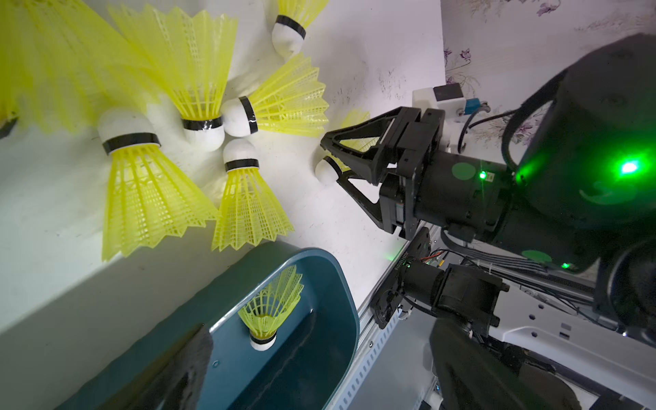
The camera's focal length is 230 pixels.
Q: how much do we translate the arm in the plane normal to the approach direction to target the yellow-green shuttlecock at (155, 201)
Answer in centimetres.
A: left: 9.4, then up: 3.1
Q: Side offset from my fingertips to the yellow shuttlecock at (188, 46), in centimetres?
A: left: 7.4
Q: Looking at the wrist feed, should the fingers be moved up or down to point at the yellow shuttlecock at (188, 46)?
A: up
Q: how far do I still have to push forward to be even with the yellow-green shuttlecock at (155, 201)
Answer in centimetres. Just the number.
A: 5.2
